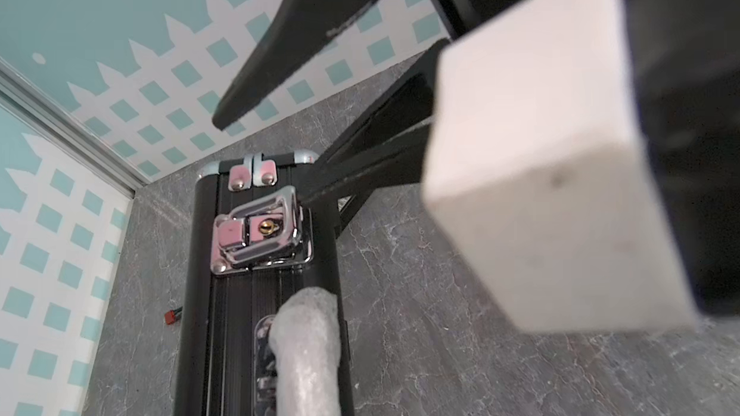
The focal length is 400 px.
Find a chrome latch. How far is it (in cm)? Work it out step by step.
Pixel: (263, 237)
Endpoints: (213, 235), (310, 223)
Span in the image = √((310 - 213)² + (235 - 223)²) = 98 px
True span ≈ 3.8 cm
Depth = focal length × true span / span in the image = 400 × 3.8 / 98 = 15.5 cm
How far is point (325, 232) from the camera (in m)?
0.15
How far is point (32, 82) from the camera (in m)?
0.54
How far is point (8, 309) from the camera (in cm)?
48.2
